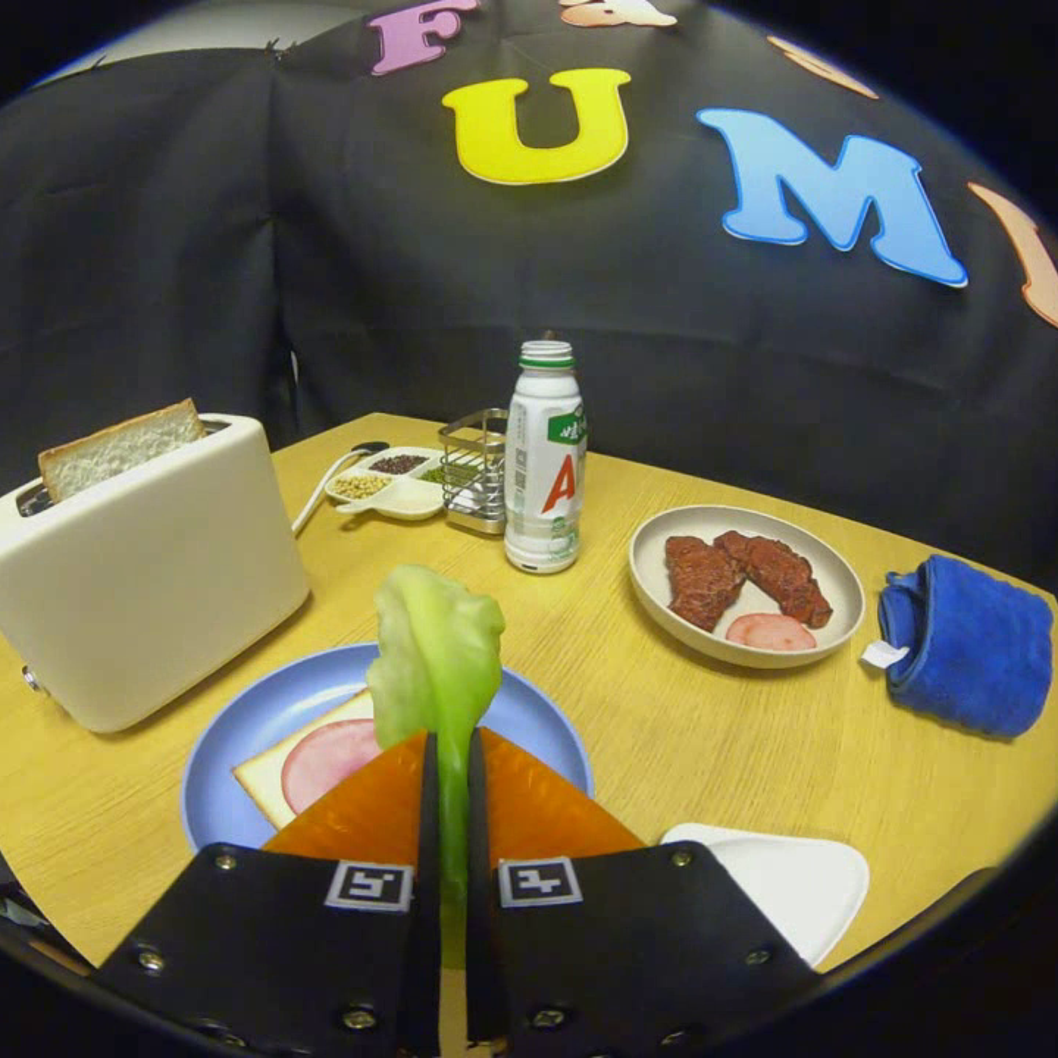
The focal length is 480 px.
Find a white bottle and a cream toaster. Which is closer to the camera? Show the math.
White bottle: pixel (544, 468), depth ≈ 34.4 cm
Cream toaster: pixel (143, 581), depth ≈ 24.5 cm
Depths: 24.5 < 34.4
Closer to the camera: cream toaster
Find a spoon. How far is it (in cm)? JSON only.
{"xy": [318, 492], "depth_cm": 53.0}
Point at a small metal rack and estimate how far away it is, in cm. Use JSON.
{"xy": [475, 470], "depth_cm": 45.4}
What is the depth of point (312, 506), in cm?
51.8
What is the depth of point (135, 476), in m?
0.226
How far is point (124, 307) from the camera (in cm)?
61.8
